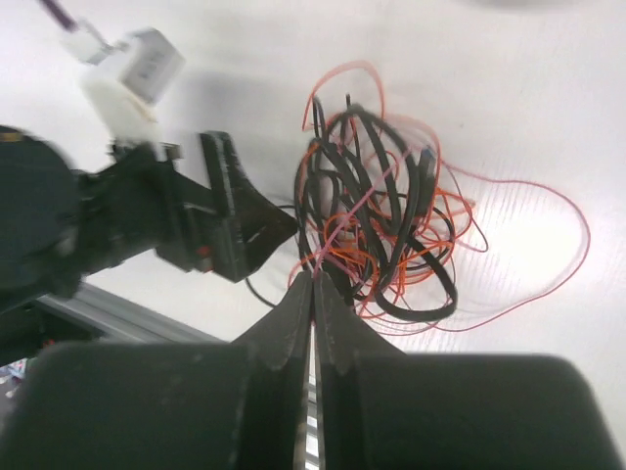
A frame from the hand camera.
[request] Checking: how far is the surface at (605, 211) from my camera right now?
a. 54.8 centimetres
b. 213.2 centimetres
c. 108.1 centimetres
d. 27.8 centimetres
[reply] d.
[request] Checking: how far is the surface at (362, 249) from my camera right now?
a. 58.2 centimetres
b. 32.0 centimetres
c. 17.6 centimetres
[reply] b.
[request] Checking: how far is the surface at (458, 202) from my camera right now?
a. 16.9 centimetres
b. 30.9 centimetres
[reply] b.
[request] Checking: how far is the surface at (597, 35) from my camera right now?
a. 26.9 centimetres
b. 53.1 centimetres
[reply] a.
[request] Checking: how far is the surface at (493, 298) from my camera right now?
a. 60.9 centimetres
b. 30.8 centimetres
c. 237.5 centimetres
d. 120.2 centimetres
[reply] b.
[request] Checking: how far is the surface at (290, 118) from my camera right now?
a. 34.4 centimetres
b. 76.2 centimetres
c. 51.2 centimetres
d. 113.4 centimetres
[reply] a.
